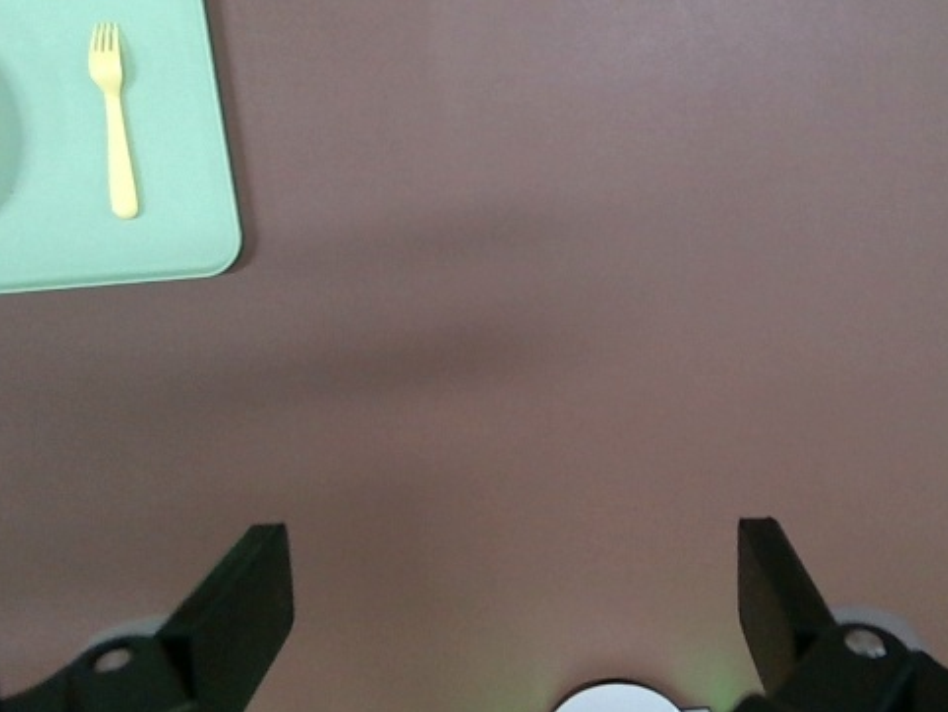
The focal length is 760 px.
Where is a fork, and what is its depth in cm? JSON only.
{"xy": [103, 48], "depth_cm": 60.8}
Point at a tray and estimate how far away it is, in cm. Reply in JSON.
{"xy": [34, 229], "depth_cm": 64.1}
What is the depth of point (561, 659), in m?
0.713
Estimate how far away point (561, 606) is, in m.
0.702
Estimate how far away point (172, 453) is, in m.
0.681
